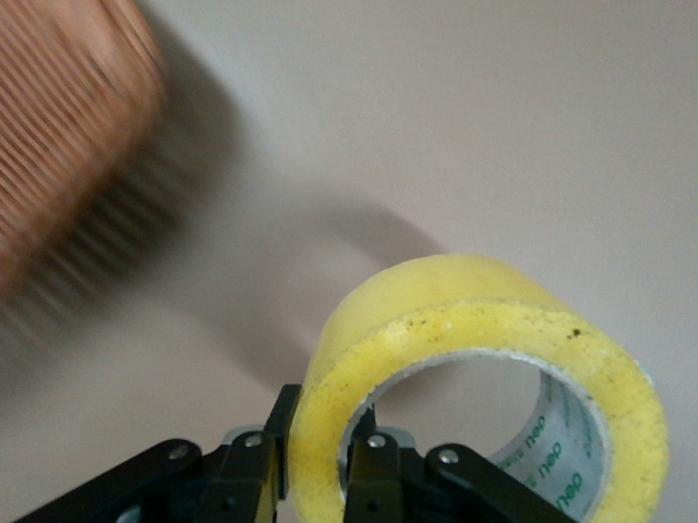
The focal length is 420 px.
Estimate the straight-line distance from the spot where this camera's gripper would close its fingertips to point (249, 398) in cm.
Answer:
8.8

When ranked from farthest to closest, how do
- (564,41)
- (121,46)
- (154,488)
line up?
1. (564,41)
2. (121,46)
3. (154,488)

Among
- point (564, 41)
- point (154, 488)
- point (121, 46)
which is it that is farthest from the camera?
point (564, 41)

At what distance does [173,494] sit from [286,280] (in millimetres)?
136

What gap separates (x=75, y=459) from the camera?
24.0cm

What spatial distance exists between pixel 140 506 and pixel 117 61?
15.7 centimetres

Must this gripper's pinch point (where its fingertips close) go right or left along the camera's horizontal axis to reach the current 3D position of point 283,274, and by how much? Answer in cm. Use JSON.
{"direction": "left", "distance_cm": 2.7}

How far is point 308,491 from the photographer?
0.120 meters

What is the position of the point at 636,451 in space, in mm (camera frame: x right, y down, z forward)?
(74, 48, 109)

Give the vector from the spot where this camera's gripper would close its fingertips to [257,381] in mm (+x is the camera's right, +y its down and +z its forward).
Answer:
(-43, 3, 72)

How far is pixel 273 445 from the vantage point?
4.64 inches

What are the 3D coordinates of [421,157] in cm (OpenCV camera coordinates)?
(3.7, -5.8, 22.4)

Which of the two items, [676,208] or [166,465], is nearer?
[166,465]

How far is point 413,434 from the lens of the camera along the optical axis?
241mm

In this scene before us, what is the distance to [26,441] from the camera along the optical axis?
0.780 feet

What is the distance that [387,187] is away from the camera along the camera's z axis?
0.225 m

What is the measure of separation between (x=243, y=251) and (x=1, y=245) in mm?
101

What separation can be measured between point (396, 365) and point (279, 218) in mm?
138

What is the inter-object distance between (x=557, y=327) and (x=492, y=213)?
5.30 inches

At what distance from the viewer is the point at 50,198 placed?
0.163 m

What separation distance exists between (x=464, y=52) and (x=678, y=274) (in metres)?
0.169

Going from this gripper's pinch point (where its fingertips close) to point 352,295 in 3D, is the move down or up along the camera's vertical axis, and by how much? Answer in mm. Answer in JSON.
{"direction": "up", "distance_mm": 52}

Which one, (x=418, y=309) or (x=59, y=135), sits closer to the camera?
(x=418, y=309)

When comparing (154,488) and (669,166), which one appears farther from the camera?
(669,166)

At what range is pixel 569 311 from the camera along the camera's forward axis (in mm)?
106

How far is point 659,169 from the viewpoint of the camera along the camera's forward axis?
225 mm

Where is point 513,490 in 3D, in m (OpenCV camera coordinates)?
(0.037, 0.052, 0.097)
